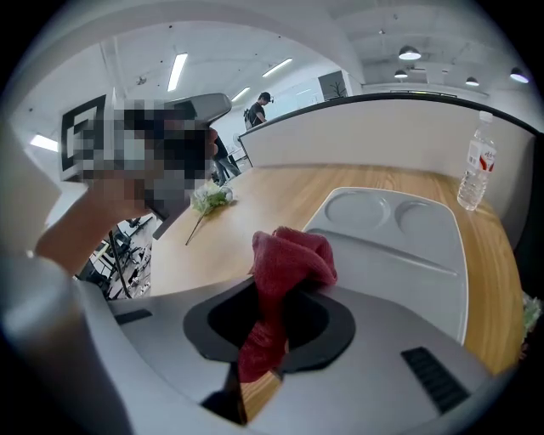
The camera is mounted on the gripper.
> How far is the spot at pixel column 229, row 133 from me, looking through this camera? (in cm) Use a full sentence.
Looking through the camera, the spot at pixel column 229, row 133 is about 485.6 cm away.
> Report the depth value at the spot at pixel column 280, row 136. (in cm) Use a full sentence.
The spot at pixel column 280, row 136 is at a depth of 62.6 cm.
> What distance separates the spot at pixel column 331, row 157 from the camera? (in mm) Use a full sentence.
The camera sees the spot at pixel column 331, row 157 at a depth of 532 mm.
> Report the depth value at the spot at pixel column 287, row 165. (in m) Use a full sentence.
Looking through the camera, the spot at pixel column 287, row 165 is about 0.709 m away.
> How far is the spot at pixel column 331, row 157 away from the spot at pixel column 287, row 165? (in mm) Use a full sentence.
As the crow flies, the spot at pixel column 331, row 157 to the spot at pixel column 287, row 165 is 255 mm.
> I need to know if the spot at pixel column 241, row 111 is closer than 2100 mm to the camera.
no
